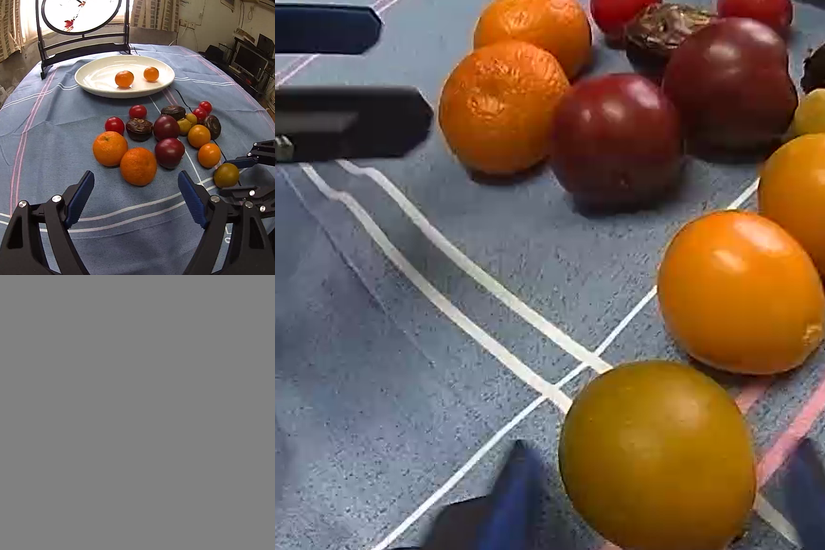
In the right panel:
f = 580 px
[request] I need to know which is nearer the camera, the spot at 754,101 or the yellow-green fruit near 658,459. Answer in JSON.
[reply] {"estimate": "yellow-green fruit near 658,459"}
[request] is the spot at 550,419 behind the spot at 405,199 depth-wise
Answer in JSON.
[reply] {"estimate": false}
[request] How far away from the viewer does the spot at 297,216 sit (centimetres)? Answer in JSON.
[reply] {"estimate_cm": 21.1}
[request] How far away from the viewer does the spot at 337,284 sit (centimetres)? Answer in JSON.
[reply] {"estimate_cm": 18.1}
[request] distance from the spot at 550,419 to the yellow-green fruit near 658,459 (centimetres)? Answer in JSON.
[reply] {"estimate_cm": 4.4}
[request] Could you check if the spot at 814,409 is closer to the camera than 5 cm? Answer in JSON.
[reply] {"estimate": false}
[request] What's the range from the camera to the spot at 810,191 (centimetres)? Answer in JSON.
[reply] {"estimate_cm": 12.3}
